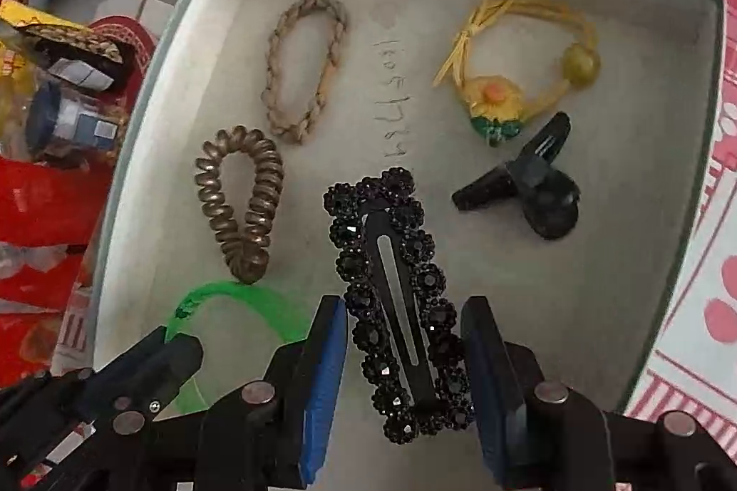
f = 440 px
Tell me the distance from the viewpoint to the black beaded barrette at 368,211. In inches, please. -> About 4.8 in
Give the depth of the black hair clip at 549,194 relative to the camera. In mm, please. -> About 120 mm
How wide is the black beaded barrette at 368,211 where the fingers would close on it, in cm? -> About 2.5 cm
